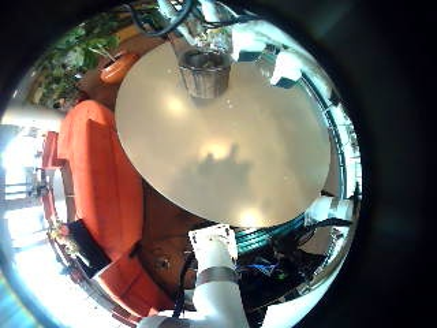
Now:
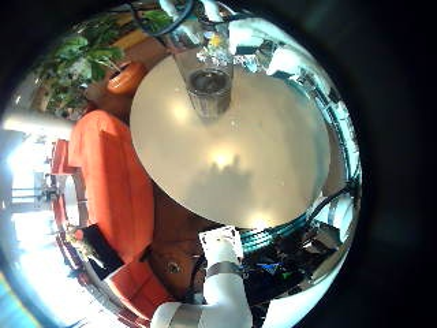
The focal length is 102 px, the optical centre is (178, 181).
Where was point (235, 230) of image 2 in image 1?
[229, 228]
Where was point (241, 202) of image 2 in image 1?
[237, 198]
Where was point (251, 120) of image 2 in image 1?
[251, 107]
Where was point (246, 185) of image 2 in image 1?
[244, 177]
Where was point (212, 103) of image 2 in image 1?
[208, 80]
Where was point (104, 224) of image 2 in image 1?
[90, 220]
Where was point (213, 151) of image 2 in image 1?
[207, 136]
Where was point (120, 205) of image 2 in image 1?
[107, 199]
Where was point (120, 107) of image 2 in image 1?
[111, 96]
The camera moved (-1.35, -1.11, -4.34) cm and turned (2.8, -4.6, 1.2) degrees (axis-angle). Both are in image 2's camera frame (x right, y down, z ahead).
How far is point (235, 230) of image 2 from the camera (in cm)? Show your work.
Match in image 1: (229, 228)
Lens distortion: too large to triangulate
Estimated depth ≈ 30.0 cm
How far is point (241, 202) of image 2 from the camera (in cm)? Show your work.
Match in image 1: (237, 198)
Lens distortion: too large to triangulate
Estimated depth ≈ 24.1 cm
